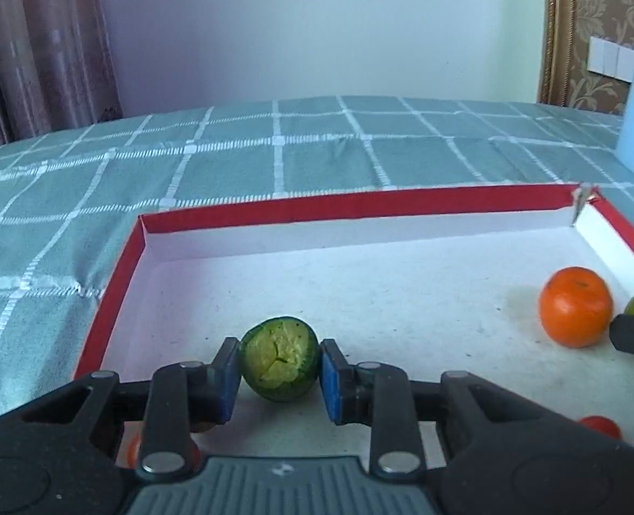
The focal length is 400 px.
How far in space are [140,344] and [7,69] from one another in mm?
902

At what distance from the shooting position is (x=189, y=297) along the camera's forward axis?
0.22m

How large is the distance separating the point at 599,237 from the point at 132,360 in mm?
314

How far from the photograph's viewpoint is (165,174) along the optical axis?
1.147 ft

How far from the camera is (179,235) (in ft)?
0.78

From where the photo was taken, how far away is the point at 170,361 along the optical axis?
0.18m

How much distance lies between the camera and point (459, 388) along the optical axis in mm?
89

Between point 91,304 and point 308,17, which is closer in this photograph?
point 91,304

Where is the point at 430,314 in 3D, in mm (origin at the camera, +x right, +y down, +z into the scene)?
(61, 30, 208)

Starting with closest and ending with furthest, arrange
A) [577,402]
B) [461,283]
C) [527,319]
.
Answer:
[577,402], [527,319], [461,283]

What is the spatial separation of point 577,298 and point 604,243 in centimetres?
10.7

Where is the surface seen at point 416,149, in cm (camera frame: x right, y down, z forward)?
(10.1, -10.8, 38.8)

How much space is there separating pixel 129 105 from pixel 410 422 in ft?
4.32

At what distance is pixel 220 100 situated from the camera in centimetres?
108.2

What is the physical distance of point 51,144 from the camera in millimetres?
464

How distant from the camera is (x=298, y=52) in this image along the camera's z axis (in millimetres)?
975

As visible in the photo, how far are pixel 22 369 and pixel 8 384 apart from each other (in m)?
0.01

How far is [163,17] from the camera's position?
93.9 centimetres

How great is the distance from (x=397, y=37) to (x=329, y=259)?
0.90 metres

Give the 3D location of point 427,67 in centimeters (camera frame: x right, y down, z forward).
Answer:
(30.0, -49.5, 94.7)

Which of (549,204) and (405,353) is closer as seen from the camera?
(405,353)

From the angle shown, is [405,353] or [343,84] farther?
[343,84]

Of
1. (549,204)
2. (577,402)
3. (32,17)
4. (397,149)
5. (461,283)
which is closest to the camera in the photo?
(577,402)
